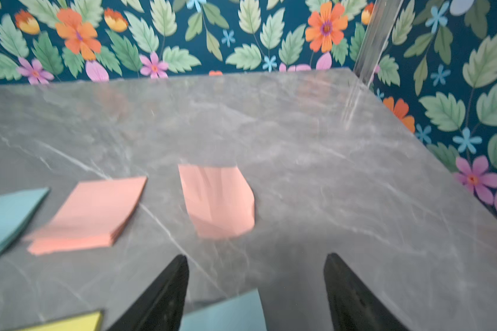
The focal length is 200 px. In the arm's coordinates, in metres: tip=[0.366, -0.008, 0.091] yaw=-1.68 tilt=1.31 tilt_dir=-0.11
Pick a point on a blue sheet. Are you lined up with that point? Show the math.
Blue sheet: pixel (236, 315)
Where the gripper would land if lowered straight down: (253, 310)
Offset right in the image ≈ -0.012 m
Offset up in the image ≈ -0.003 m
Image right, in the arm's axes = (cos(yaw), sin(yaw)) = (cos(-1.68), sin(-1.68)) = (-0.109, -0.994)
Image up, in the arm's axes = (-sin(yaw), cos(yaw)) = (0.994, -0.109)
Move = offset right × image right + offset up × image up = -0.012 × (-0.109, -0.994) + (-0.003) × (0.994, -0.109) = (-0.002, 0.012) m
Goal = tip + move = (0.366, -0.008) + (-0.002, 0.012) = (0.364, 0.004) m
Length of the move = √((-0.002)² + 0.012²) = 0.012 m
Lined up (within 0.02 m)? 0.012 < 0.02, so yes
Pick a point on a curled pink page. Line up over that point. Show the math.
Curled pink page: pixel (216, 191)
Where the gripper would land if lowered straight down: (253, 310)
Offset right in the image ≈ -0.038 m
Offset up in the image ≈ 0.094 m
Image right, in the arm's axes = (cos(yaw), sin(yaw)) = (cos(-1.68), sin(-1.68)) = (-0.109, -0.994)
Image up, in the arm's axes = (-sin(yaw), cos(yaw)) = (0.994, -0.109)
Move = offset right × image right + offset up × image up = -0.038 × (-0.109, -0.994) + 0.094 × (0.994, -0.109) = (0.098, 0.028) m
Goal = tip + move = (0.366, -0.008) + (0.098, 0.028) = (0.464, 0.020) m
Length of the move = √(0.098² + 0.028²) = 0.102 m
Already lined up (within 0.02 m)? 0.102 ≥ 0.02, so no
